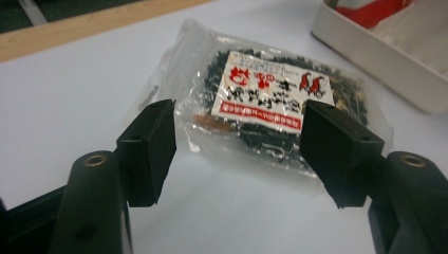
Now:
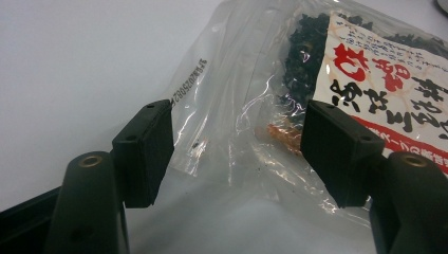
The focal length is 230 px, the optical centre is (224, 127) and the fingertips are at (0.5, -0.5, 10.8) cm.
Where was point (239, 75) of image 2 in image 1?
[175, 91]
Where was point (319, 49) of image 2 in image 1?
[222, 71]
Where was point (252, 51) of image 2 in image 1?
[182, 77]
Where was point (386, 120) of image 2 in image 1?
[257, 103]
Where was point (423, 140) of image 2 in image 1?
[276, 111]
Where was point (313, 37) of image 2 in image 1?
[221, 65]
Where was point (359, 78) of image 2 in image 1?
[243, 84]
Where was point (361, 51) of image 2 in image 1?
[247, 69]
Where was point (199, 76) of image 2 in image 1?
[154, 95]
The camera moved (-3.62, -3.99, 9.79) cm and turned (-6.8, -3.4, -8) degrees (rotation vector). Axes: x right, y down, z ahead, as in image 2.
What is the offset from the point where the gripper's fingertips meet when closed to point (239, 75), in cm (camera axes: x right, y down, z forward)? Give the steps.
In image 1: (175, 91)
Lens distortion: small
With the camera's turn undone = (175, 91) rotated by (6.8, 3.4, 8) degrees = (195, 57)
Disparity in x = 195 - 239 = -44 px
Pixels from centre = 195 - 224 = -29 px
Depth = (focal length * move right - pixels from centre * move ahead) / disparity = (230 * (-3.62) - (-29) * 9.79) / (-44) = (-832.6 - (-283.91)) / (-44) = -548.69 / (-44) = 12.5 cm
Right of the camera = (x - centre x) * depth / focal length = (239 - 224) * 12.5 / 230 = 0.8 cm
Down from the camera = (y - centre y) * depth / focal length = (75 - 127) * 12.5 / 230 = -2.8 cm
Offset = (right, down, depth) - fingertips = (0.8, -2.8, 12.5) - (0.5, -0.5, 10.8) = (0.3, -2.3, 1.7) cm
Between the fingers? no
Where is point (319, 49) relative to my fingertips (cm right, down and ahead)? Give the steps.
In image 1: (222, 71)
Lens distortion: small
With the camera's turn undone = (222, 71) rotated by (6.8, 3.4, 8) degrees = (246, 42)
Disparity in x = 246 - 319 = -73 px
Pixels from centre = 246 - 224 = 22 px
Depth = (focal length * move right - pixels from centre * move ahead) / disparity = (230 * (-3.62) - 22 * 9.79) / (-73) = (-832.6 - 215.38) / (-73) = -1047.98 / (-73) = 14.4 cm
Right of the camera = (x - centre x) * depth / focal length = (319 - 224) * 14.4 / 230 = 5.9 cm
Down from the camera = (y - centre y) * depth / focal length = (49 - 127) * 14.4 / 230 = -4.9 cm
Offset = (right, down, depth) - fingertips = (5.9, -4.9, 14.4) - (0.5, -0.5, 10.8) = (5.4, -4.4, 3.6) cm
Between the fingers? no
